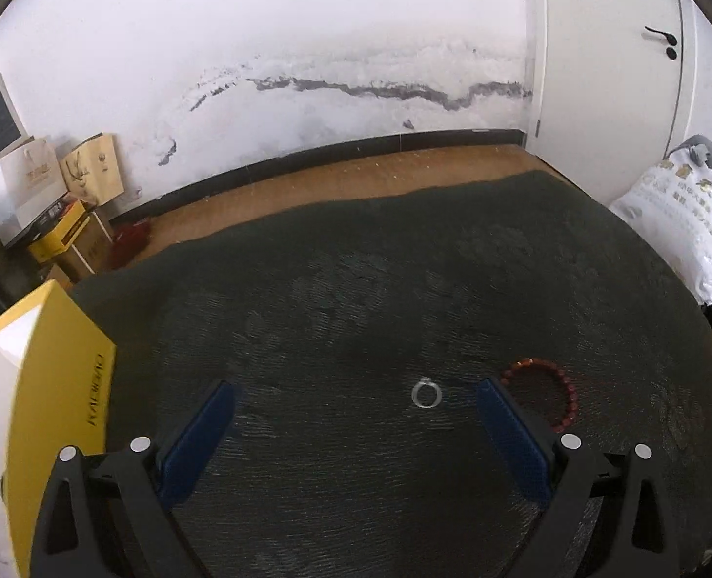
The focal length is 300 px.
Which is nearer in depth, the surface at (438,541) or the surface at (564,222)?
Answer:
The surface at (438,541)
Which is nearer in depth, the surface at (381,388) or the surface at (401,43)?
Answer:
The surface at (381,388)
Which is nearer in depth, the surface at (237,176) or the surface at (289,225)?
Answer:
The surface at (289,225)
What distance separates the surface at (397,544) from the camera?
Answer:
0.128m
Give an estimate of the distance between the surface at (397,544) and the surface at (564,222).
Answer:
0.381m
Find the distance between the surface at (381,388) and the surface at (401,43).
Answer:
1.499m
